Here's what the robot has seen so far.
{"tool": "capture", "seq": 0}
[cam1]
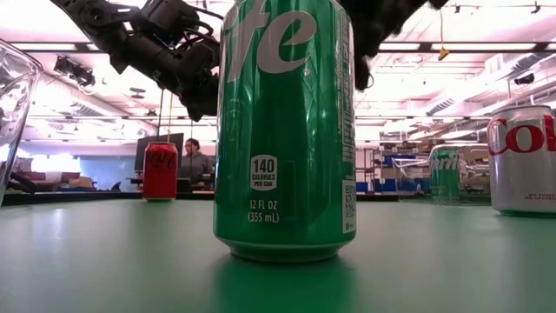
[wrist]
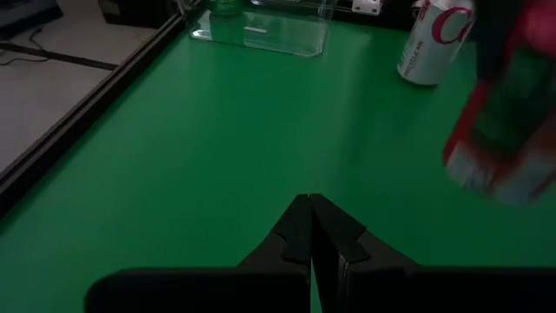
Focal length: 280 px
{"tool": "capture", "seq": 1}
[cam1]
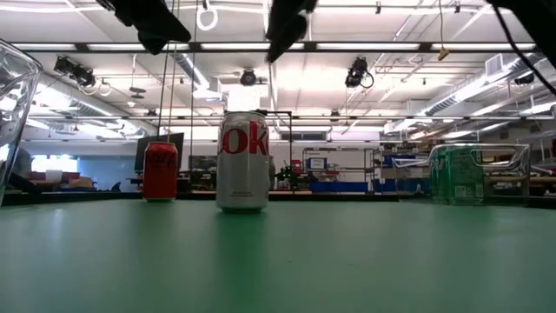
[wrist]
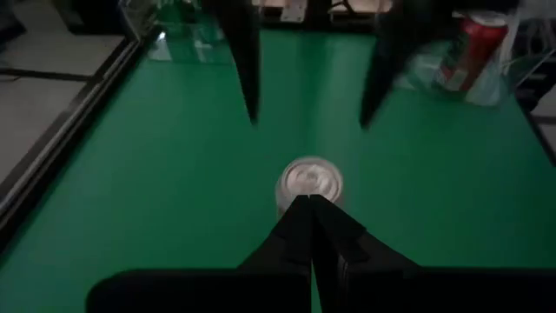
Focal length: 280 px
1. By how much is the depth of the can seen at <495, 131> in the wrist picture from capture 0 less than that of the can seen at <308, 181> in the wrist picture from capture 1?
9.3 cm
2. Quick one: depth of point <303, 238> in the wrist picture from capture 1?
7.0 cm
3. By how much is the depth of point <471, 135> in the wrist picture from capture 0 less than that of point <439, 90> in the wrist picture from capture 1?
32.7 cm
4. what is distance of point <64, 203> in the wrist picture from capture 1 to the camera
38.1 cm
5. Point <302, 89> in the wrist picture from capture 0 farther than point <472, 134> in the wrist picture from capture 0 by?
22.4 cm
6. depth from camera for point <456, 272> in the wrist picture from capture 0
3.4 cm
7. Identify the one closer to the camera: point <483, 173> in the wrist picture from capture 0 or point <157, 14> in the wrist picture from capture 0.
point <483, 173> in the wrist picture from capture 0
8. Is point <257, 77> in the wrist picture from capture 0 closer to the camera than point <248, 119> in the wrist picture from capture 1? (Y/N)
Y
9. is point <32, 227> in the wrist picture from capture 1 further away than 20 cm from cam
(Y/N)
Y
